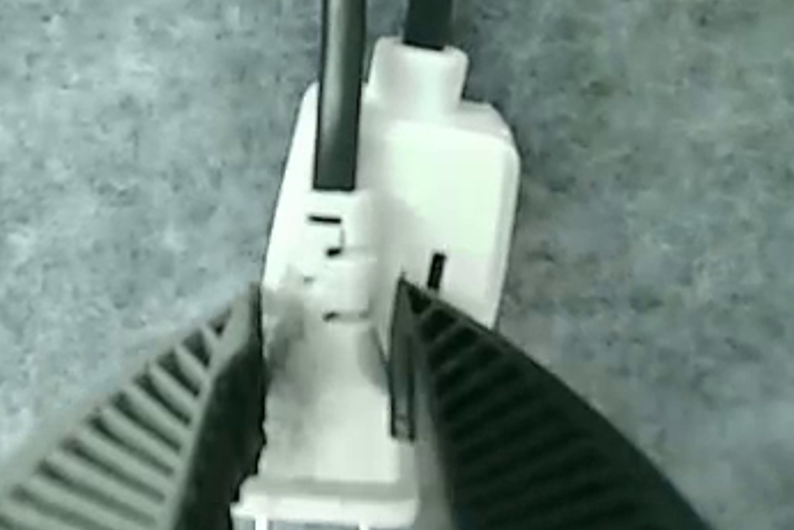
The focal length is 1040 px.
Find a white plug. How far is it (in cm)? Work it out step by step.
Pixel: (426, 215)
Opposite edges: (340, 523), (424, 49)
Span in the image = sqrt((424 - 340)**2 + (523 - 49)**2) = 481 px
Actual span ~ 5.7 cm
Depth = focal length * actual span / span in the image = 1040 * 5.7 / 481 = 12.3 cm
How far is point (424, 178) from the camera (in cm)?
12.6
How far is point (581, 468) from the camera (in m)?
0.090
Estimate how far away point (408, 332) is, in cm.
11.9
